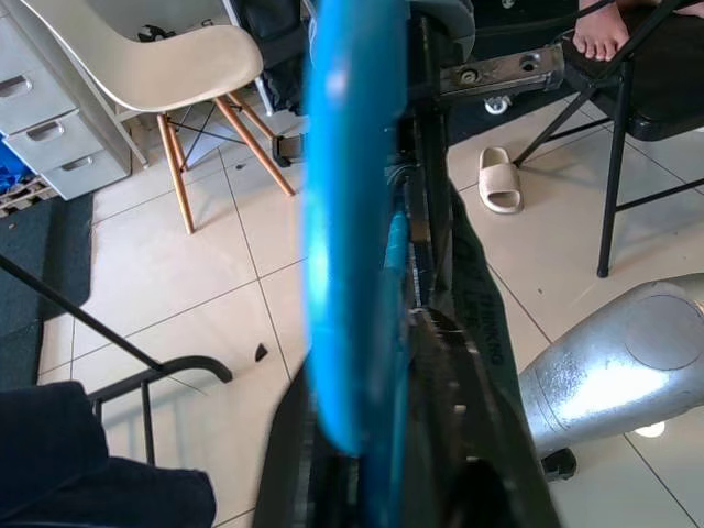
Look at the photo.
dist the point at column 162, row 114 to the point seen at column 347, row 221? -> 1.316 metres
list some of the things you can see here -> chairs, drawers, a slipper, a bare foot, floor tiles
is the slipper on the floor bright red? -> no, it's beige
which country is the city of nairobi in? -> kenya
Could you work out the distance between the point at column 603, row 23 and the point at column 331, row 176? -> 1.043 metres
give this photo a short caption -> looking down at a cluttered tiled room
